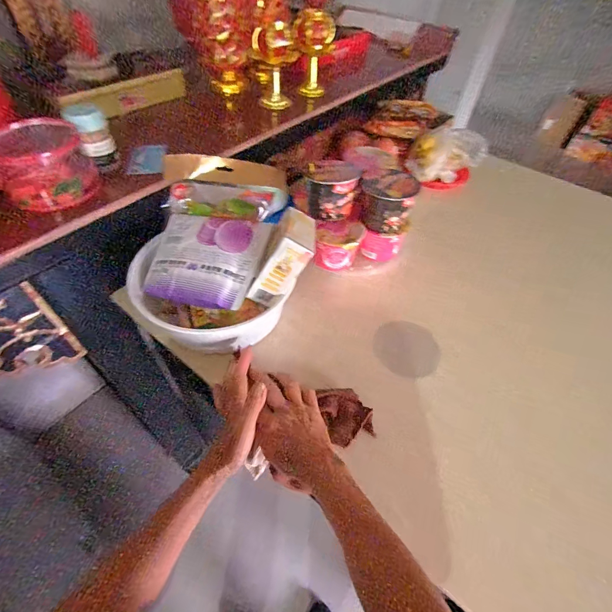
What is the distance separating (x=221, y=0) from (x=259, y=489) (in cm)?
136.5

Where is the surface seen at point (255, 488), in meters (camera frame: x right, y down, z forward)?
(-0.183, 0.656, 1.215)

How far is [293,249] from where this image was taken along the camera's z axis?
0.424 meters

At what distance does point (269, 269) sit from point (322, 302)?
156mm

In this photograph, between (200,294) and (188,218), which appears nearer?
(200,294)

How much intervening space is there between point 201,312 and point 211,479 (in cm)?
21.4

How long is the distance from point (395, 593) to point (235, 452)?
0.641 ft

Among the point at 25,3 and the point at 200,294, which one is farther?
the point at 25,3

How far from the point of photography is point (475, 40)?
2106mm

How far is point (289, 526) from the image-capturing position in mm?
1161

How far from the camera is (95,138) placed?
48.5cm

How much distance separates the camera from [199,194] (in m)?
0.564

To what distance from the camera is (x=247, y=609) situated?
1035 mm

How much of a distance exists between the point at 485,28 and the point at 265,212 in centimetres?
246.0

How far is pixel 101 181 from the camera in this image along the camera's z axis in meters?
0.505

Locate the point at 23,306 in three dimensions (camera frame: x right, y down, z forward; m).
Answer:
(-0.411, 0.000, 0.490)

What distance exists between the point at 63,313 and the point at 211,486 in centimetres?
38.9

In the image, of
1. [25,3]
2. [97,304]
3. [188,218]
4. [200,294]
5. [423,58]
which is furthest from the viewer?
[423,58]

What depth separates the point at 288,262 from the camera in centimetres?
43.7

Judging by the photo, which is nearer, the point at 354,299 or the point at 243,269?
the point at 243,269

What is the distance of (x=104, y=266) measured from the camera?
55.1 centimetres

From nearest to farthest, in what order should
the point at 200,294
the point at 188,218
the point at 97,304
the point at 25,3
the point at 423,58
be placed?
the point at 200,294 → the point at 188,218 → the point at 97,304 → the point at 25,3 → the point at 423,58

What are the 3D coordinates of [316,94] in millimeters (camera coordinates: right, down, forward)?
(26, -499, 796)
